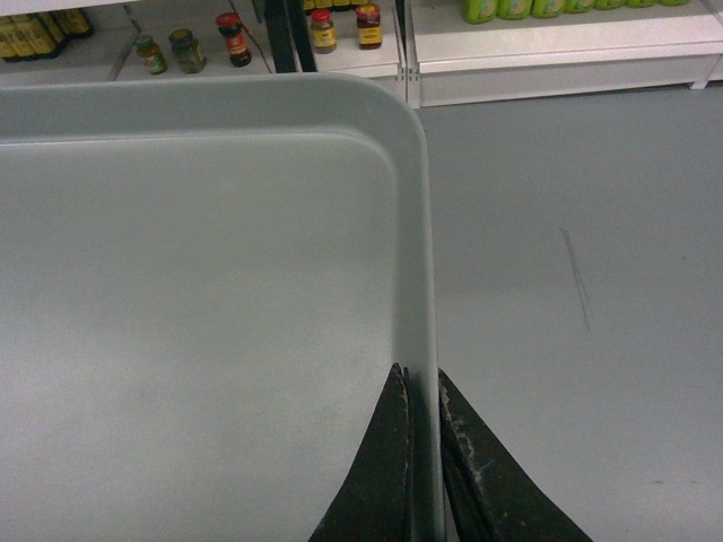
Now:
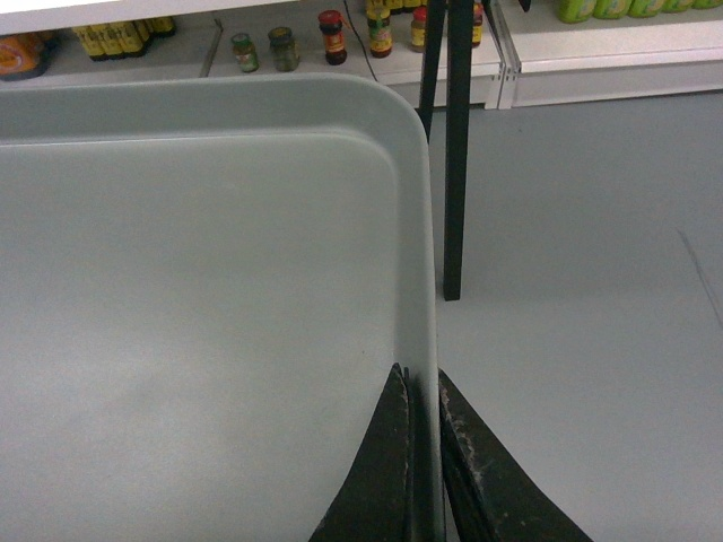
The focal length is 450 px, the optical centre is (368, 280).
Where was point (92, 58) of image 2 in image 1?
[4, 59]
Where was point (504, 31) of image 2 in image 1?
[410, 31]
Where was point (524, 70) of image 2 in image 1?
[423, 71]
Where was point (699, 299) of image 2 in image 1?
[572, 297]
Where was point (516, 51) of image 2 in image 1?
[417, 51]
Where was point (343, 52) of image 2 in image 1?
[247, 54]
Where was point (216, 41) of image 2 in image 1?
[130, 42]
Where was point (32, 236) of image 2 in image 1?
out of view
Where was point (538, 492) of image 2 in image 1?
on the gripper
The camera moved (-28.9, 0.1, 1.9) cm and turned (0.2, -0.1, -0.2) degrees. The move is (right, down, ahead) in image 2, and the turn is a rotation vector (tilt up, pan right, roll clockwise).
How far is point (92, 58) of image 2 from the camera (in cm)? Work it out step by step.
Same point in image 1: (4, 59)
Lens distortion: small
With the camera's turn undone = (4, 59) rotated by (-0.2, 0.1, 0.2) degrees = (7, 60)
Parallax in x = 7 - 92 = -85 px
Pixels from centre = 7 - 368 = -361 px
Depth = (focal length * move right - pixels from centre * move ahead) / parallax = (450 * (-28.9) - (-361) * 1.9) / (-85) = (-13005 - (-685.9)) / (-85) = -12319.1 / (-85) = 144.9 cm
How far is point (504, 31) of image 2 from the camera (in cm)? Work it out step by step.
Same point in image 1: (410, 31)
Lens distortion: small
With the camera's turn undone = (410, 31) rotated by (-0.2, 0.1, 0.2) degrees = (412, 33)
Parallax in x = 412 - 504 = -92 px
Pixels from centre = 412 - 368 = 44 px
Depth = (focal length * move right - pixels from centre * move ahead) / parallax = (450 * (-28.9) - 44 * 1.9) / (-92) = (-13005 - 83.6) / (-92) = -13088.6 / (-92) = 142.3 cm
